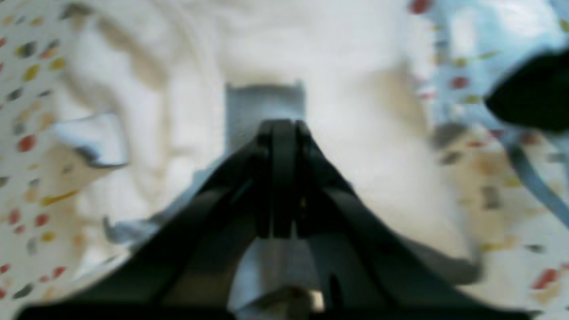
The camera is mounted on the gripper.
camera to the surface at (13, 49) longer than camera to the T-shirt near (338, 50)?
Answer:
Yes
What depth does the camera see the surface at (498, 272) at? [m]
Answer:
I'd estimate 0.161 metres.
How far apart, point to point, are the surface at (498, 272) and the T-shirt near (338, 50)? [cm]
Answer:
Approximately 16.9 centimetres.
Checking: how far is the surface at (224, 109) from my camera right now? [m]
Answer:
The depth is 0.190 metres.
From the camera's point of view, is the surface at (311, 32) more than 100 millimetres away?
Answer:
Yes
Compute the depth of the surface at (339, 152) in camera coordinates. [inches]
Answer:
Roughly 7.2 inches from the viewpoint.
